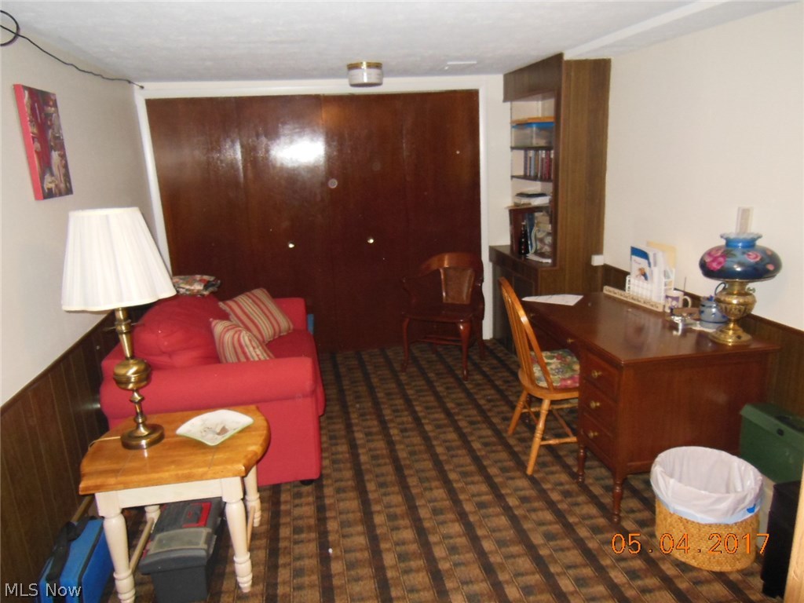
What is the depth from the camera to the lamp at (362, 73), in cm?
375.1
